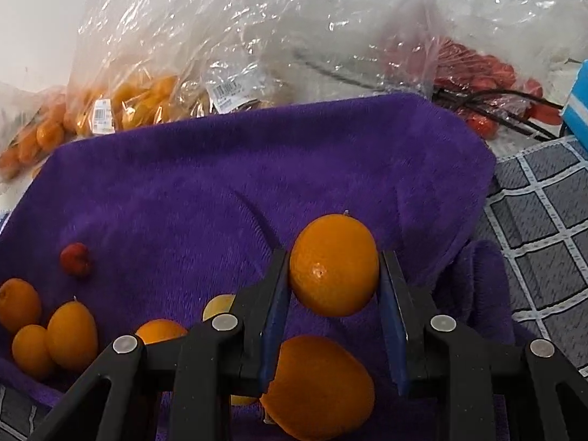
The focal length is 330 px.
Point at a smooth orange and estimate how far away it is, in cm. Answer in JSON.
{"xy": [335, 255], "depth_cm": 10.4}
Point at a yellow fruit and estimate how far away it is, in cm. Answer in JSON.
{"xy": [73, 340], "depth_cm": 11.6}
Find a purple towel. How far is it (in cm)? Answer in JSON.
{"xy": [182, 211], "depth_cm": 20.6}
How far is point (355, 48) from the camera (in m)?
0.22
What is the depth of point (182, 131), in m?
0.23
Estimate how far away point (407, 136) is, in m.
0.21
